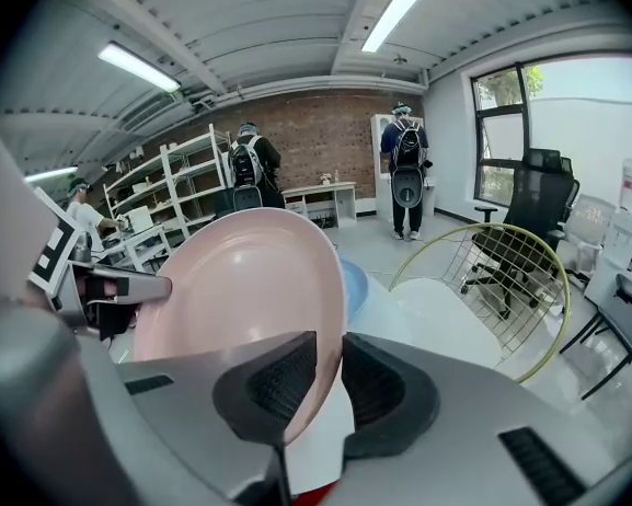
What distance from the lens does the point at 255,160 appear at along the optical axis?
4.737ft

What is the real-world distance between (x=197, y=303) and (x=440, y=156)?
3.71 m

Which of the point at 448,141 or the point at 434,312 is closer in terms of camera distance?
the point at 434,312

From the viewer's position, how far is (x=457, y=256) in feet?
4.60

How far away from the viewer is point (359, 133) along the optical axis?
2.54 metres

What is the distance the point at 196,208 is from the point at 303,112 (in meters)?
2.65

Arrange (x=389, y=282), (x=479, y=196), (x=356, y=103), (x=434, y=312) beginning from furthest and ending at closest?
(x=356, y=103), (x=479, y=196), (x=389, y=282), (x=434, y=312)

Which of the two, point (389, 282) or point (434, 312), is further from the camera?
point (389, 282)

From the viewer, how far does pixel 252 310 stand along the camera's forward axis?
153 mm

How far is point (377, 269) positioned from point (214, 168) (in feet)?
9.95

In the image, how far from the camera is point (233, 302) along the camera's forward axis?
160mm

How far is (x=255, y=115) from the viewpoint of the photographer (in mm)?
2345

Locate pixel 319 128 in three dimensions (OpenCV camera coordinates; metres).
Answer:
(0.024, -2.170, 2.505)

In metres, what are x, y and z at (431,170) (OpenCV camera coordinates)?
(2.256, -1.656, 2.650)

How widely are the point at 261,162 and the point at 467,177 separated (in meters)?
3.02

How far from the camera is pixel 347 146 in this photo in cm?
264.4

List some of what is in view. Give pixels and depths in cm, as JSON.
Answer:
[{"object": "pink plate", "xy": [240, 284], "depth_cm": 16.6}]

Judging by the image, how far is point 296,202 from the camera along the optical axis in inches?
97.06
